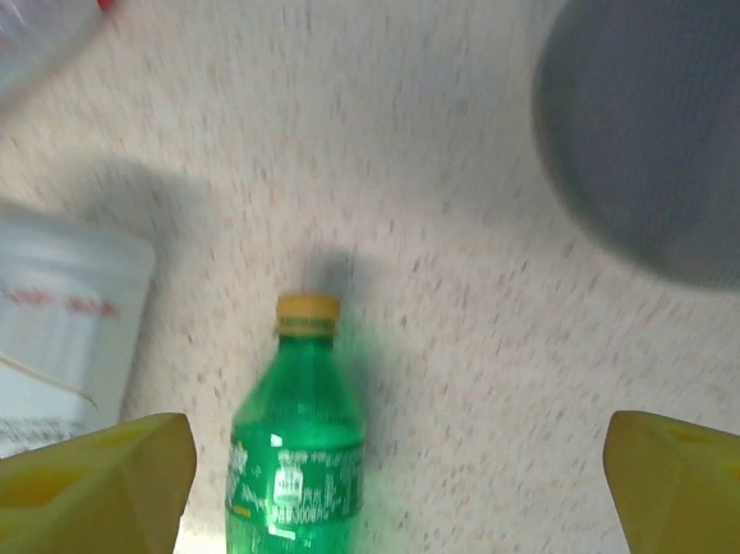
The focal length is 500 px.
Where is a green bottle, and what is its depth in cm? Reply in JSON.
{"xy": [297, 452], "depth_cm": 20.1}
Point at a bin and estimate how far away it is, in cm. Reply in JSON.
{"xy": [678, 107], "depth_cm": 16.7}
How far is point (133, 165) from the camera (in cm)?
27.3
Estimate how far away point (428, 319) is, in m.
0.273
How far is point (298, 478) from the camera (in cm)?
19.9
